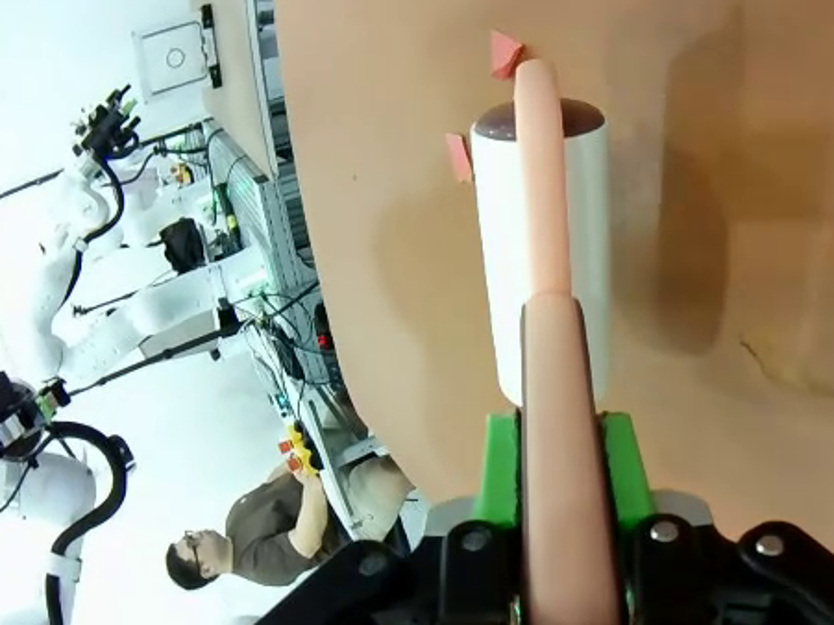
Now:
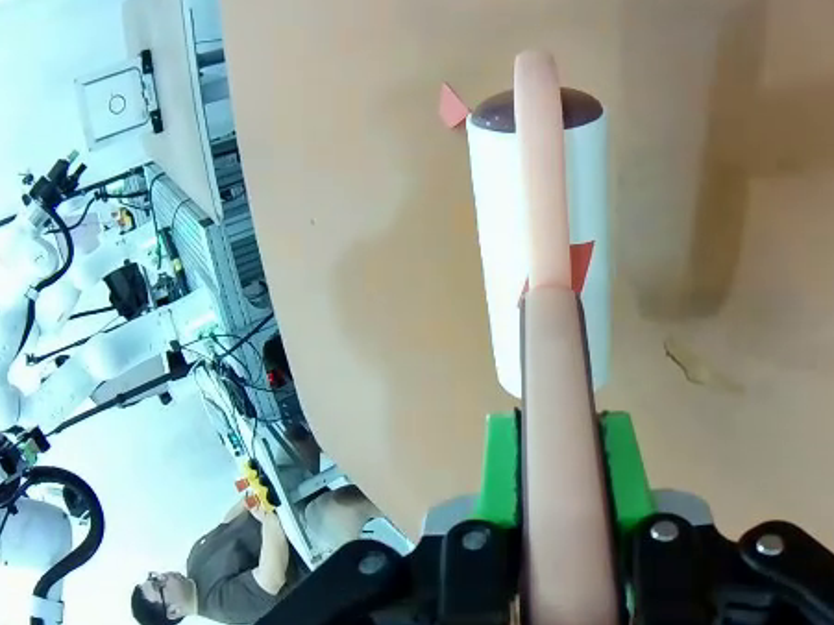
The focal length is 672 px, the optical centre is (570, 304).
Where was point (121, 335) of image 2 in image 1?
[168, 290]
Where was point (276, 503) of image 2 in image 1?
[319, 467]
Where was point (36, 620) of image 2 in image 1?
[51, 577]
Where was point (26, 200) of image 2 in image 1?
[77, 151]
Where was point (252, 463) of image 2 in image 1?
[297, 425]
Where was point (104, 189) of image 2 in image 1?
[163, 144]
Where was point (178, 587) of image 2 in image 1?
[213, 545]
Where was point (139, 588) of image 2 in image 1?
[174, 546]
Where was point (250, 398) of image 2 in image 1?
[299, 360]
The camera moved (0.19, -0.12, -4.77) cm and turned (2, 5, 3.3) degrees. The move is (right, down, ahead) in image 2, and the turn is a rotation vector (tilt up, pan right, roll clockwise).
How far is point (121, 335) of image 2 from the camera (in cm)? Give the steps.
In image 1: (168, 290)
Lens distortion: too large to triangulate
Depth ≈ 143.7 cm
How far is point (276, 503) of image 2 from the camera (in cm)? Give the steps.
In image 1: (319, 467)
Lens distortion: too large to triangulate
Depth ≈ 181.2 cm
